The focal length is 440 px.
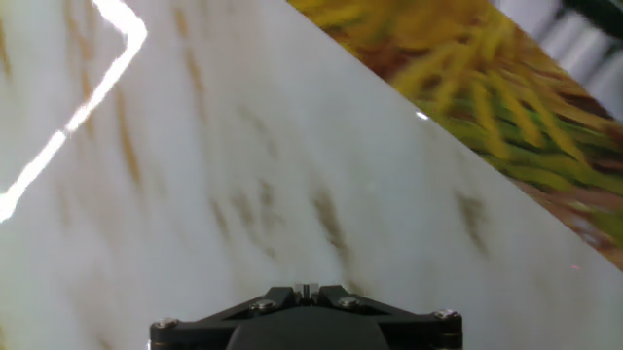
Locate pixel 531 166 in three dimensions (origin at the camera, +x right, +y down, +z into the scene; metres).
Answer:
(0.140, -0.003, 0.286)

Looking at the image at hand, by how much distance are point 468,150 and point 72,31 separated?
0.290 m

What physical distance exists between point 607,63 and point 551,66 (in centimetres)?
3.5

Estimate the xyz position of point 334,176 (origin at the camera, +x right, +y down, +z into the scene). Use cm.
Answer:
(1.4, 0.4, 29.8)

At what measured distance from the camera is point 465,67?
0.291 meters

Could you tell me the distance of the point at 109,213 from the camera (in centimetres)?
31.3

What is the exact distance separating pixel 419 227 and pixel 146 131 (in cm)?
20.0

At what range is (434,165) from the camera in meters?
0.292

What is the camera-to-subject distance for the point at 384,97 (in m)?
0.296

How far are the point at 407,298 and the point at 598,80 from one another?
0.187 m

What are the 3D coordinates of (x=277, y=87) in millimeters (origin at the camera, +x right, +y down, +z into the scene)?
(-25, -58, 303)

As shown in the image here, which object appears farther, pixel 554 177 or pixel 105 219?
pixel 105 219

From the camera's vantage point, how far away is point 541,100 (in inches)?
11.24

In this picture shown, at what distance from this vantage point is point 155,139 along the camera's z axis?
1.020 ft

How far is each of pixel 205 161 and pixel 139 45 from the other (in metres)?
0.096

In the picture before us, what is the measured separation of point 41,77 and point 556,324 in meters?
0.391

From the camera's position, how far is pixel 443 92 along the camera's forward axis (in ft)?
0.958

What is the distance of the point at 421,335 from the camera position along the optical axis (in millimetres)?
113

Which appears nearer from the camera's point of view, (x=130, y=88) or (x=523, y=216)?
(x=523, y=216)

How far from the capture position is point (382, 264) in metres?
0.294

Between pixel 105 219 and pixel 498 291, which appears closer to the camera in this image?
pixel 498 291
